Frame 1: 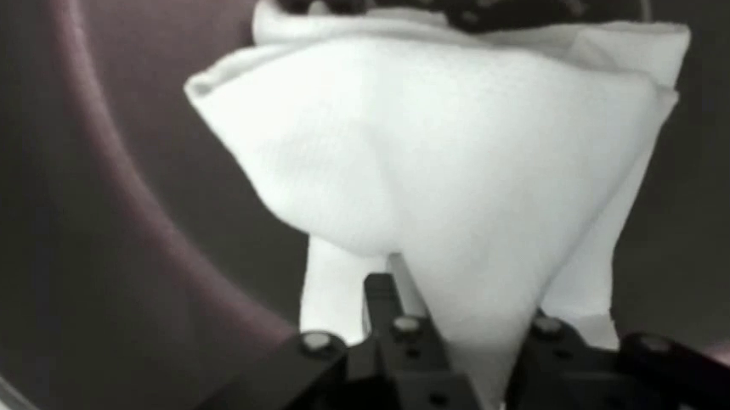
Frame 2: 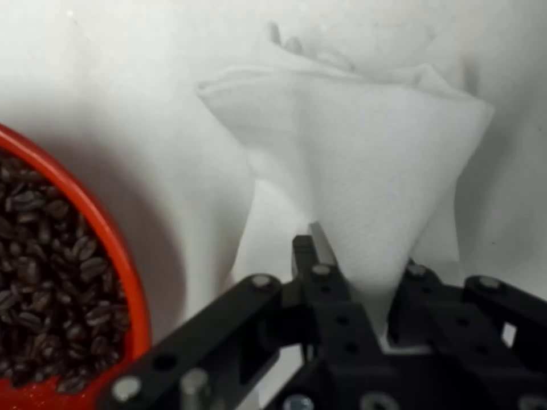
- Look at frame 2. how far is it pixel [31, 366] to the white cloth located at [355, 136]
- about 0.192m
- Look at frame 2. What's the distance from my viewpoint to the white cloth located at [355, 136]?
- about 0.144m
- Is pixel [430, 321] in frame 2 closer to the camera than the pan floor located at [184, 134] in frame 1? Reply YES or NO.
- YES
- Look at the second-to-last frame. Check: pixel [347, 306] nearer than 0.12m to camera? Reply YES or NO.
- NO
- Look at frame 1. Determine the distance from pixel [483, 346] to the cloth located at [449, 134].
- about 0.048m
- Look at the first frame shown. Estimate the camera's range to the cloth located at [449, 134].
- about 0.143m
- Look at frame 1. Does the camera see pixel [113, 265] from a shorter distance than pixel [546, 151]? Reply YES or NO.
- NO
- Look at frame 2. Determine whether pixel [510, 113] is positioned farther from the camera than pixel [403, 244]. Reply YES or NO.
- YES
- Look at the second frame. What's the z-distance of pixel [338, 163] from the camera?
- about 0.148m
